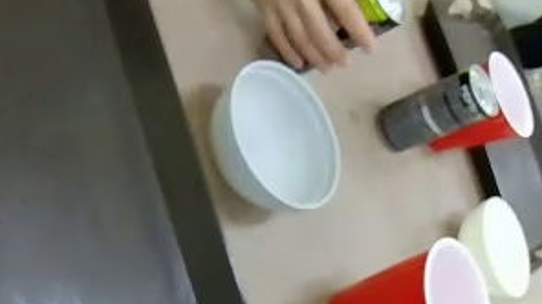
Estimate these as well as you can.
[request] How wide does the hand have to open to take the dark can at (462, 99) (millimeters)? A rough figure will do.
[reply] 49
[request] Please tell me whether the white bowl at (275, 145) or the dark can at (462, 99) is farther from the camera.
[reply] dark can
